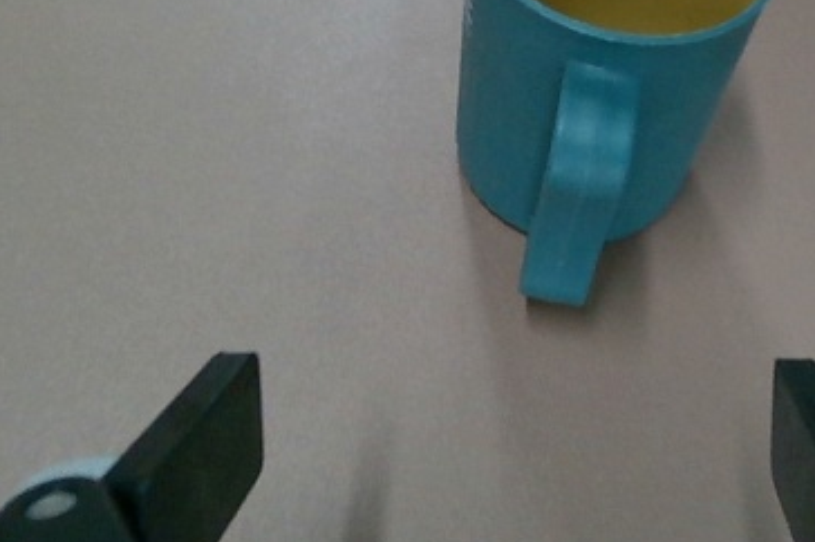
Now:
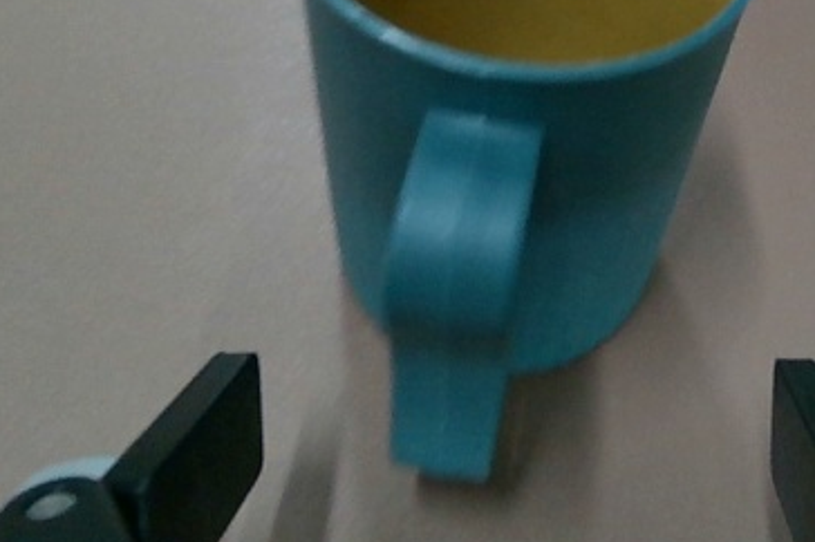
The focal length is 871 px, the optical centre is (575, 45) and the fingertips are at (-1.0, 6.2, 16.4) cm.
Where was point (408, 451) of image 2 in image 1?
[536, 282]
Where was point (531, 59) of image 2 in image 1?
[625, 28]
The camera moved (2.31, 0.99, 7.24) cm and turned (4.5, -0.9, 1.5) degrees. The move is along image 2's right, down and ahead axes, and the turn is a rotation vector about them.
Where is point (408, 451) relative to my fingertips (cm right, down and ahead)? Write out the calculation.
In image 1: (536, 282)
Lens distortion: small
Corrected for the turn = (536, 282) rotated by (-4.5, 0.9, -1.5) degrees = (556, 358)
Disparity in x = 556 - 408 = 148 px
Pixels from centre = 556 - 575 = -19 px
Depth = (focal length · move right - pixels from centre · move ahead) / disparity = (871 · 2.31 - (-19) · 7.24) / 148 = (2012.01 - (-137.56)) / 148 = 2149.57 / 148 = 14.5 cm
Right of the camera = (x - centre x) · depth / focal length = (408 - 575) · 14.5 / 871 = -2.8 cm
Down from the camera = (y - centre y) · depth / focal length = (451 - 45) · 14.5 / 871 = 6.8 cm
From the fingertips = (right, down, depth) - fingertips = (-2.8, 6.8, 14.5) - (-1.0, 6.2, 16.4) = (-1.8, 0.6, -1.9) cm
Would closing now pinch that exact spot? yes
